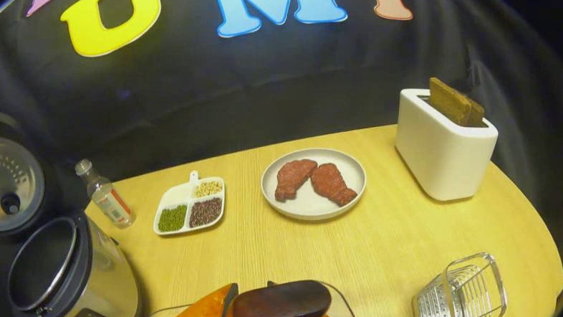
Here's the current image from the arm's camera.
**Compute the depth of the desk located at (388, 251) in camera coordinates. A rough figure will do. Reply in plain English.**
Looking through the camera, the desk located at (388, 251) is about 28 cm away.

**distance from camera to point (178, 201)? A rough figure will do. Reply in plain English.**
Along the camera's viewing axis, point (178, 201) is 45 cm out.

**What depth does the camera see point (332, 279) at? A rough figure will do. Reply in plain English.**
The scene depth at point (332, 279) is 26 cm.

